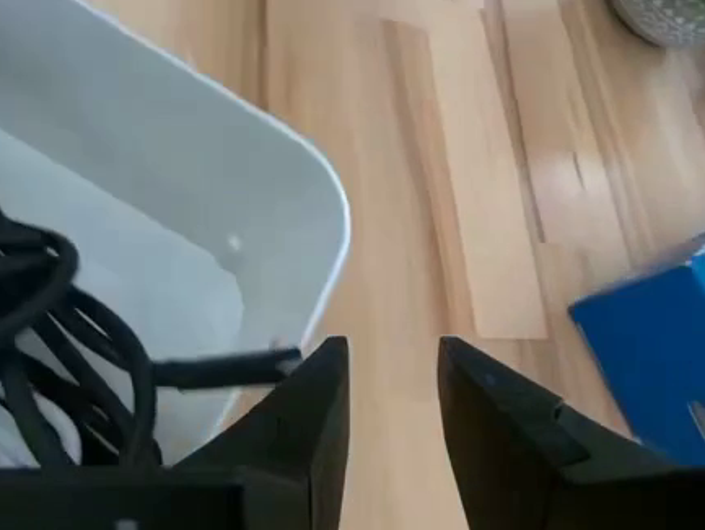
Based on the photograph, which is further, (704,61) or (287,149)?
(704,61)

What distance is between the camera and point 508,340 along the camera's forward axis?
0.24 meters

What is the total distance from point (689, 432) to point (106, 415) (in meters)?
0.23

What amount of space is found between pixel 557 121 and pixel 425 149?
0.10m

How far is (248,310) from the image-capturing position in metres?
0.19

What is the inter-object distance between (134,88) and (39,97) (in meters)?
0.04

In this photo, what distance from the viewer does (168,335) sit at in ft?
0.60

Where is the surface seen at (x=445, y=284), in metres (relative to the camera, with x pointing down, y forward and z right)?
(0.009, 0.240, 0.042)

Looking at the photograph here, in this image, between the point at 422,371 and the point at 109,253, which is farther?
the point at 422,371

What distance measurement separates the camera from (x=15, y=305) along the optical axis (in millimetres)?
129

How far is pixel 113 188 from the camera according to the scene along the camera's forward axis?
0.19 metres

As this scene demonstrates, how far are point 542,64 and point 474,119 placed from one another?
0.08m

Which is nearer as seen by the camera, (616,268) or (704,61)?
(616,268)

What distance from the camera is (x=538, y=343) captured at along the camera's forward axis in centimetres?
24.9

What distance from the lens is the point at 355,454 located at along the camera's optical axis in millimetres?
197

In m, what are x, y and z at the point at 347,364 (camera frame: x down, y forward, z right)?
(0.018, 0.096, -0.001)

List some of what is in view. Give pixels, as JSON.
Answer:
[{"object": "white bin", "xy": [240, 181]}]

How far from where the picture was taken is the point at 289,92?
243 mm
